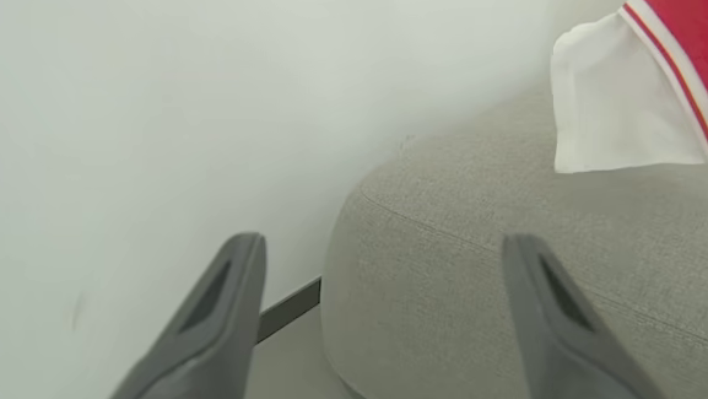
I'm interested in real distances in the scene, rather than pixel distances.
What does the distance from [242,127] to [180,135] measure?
86 mm

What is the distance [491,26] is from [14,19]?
818 millimetres

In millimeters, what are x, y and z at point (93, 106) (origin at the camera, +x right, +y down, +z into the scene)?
(-262, -95, 621)

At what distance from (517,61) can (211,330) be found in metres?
1.240

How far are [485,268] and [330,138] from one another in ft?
1.440

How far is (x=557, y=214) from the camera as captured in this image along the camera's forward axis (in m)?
0.506

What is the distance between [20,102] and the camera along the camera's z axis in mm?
570

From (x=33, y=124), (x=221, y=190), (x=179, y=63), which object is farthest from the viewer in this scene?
(x=221, y=190)

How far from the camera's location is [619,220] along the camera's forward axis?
487 mm

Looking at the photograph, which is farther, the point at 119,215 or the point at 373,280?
the point at 119,215

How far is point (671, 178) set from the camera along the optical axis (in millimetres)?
527

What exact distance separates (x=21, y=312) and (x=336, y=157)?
455 mm

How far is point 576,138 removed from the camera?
487 mm

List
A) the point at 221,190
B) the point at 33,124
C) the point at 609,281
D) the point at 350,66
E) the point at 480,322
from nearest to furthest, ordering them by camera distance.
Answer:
the point at 609,281, the point at 480,322, the point at 33,124, the point at 221,190, the point at 350,66

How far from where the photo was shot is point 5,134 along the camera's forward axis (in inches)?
22.48

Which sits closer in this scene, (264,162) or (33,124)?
(33,124)

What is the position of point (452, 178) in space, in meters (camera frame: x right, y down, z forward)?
(0.097, -0.021, 0.582)

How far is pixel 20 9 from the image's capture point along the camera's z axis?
1.780 feet

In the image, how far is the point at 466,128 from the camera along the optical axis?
0.692 metres

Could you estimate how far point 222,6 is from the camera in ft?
2.251

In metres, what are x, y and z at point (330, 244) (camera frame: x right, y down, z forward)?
(-0.023, 0.048, 0.655)

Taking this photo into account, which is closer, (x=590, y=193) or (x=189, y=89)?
(x=590, y=193)

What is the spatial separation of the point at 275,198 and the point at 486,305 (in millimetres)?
420
